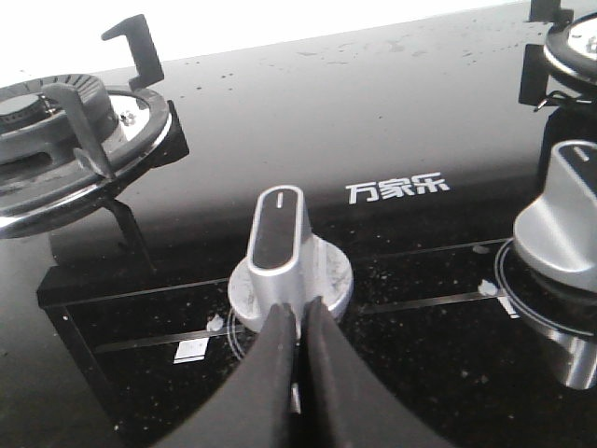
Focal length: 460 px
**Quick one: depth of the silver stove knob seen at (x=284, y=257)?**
13.3 centimetres.

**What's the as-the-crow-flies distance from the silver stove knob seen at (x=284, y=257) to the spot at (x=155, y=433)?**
6.7 centimetres.

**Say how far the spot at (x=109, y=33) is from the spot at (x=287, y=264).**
28.8 centimetres.

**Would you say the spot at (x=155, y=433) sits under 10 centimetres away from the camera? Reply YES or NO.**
NO.

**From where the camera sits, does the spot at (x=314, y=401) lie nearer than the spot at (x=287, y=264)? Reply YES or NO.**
YES.

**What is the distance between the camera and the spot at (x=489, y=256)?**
17.8 centimetres.

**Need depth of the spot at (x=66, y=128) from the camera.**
27.4 centimetres.

